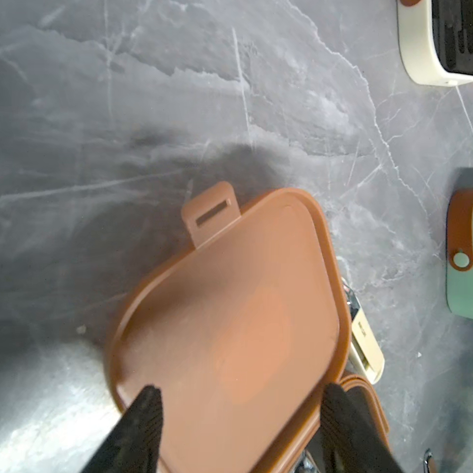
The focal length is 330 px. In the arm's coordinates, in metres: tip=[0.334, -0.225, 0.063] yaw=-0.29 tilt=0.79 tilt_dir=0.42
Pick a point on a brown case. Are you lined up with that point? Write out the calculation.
Brown case: pixel (236, 325)
Going straight down, the gripper lands at: (195, 363)
Gap right in the picture ≈ 0.018 m
Gap up in the picture ≈ 0.010 m
Picture right, in the arm's axes = (cos(yaw), sin(yaw)) = (cos(-0.29), sin(-0.29)) = (0.958, -0.286)
Picture up, in the arm's axes = (-sin(yaw), cos(yaw)) = (0.286, 0.958)
Move = gap right × picture right + gap up × picture up = 0.018 × (0.958, -0.286) + 0.010 × (0.286, 0.958) = (0.020, 0.004) m
Goal = tip + move = (0.334, -0.225) + (0.020, 0.004) = (0.354, -0.221) m
Length of the move = √(0.020² + 0.004²) = 0.02040 m
Lined up (within 0.02 m)? 0.02040 ≥ 0.02, so no
